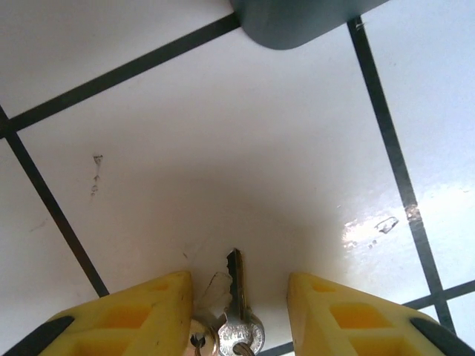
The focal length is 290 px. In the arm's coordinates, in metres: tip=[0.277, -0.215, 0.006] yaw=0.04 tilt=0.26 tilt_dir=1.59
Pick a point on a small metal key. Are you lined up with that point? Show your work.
Small metal key: pixel (243, 328)
Spot straight below the gripper: (240, 286)
Error right in the picture ≈ 0.001 m
Error up in the picture ≈ -0.015 m
Picture right, in the arm's axes = (cos(yaw), sin(yaw)) = (cos(0.04), sin(0.04)) = (0.999, 0.040)
Picture up, in the arm's axes = (-sin(yaw), cos(yaw)) = (-0.040, 0.999)
Move = error right · picture right + error up · picture up = 0.001 · (0.999, 0.040) + (-0.015) · (-0.040, 0.999) = (0.002, -0.015) m
New position = tip + move = (0.277, -0.215) + (0.002, -0.015) = (0.279, -0.230) m
Length of the move = √(0.002² + (-0.015)²) = 0.015 m
Lined up (within 0.02 m)? 0.015 < 0.02, so yes
